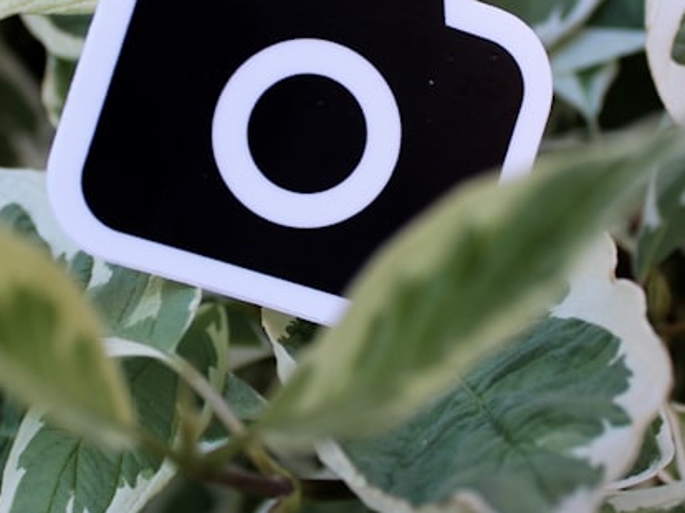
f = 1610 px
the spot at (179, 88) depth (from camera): 19 cm
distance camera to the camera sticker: 19 cm
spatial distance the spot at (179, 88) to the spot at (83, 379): 5 cm
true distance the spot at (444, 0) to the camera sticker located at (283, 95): 2 cm
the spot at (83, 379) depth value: 14 cm
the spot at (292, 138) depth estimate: 19 cm
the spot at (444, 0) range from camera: 19 cm
